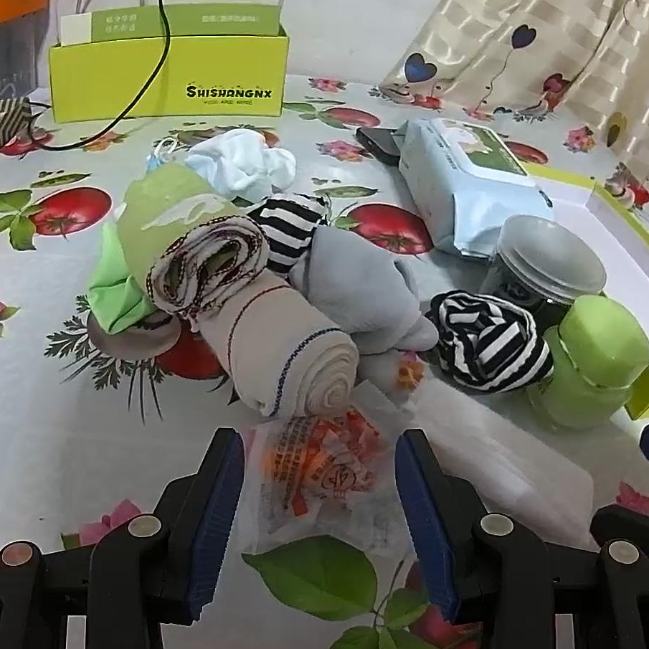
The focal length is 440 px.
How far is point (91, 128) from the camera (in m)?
0.399
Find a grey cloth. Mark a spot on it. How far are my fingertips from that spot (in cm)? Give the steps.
Where the fingertips would meet: pixel (314, 444), depth ≈ 13.1 cm
Grey cloth: pixel (363, 286), depth ≈ 20.3 cm
Forward = object depth - fingertip depth = 20.3 - 13.1 = 7.2 cm
Right of the fingertips ≈ 2.3 cm
Down from the fingertips ≈ -5.5 cm
Total distance = sqrt(forward^2 + right^2 + down^2) = sqrt(7.2^2 + 2.3^2 + (-5.5)^2) = 9.3 cm
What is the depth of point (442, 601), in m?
0.071
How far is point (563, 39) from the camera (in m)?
0.476
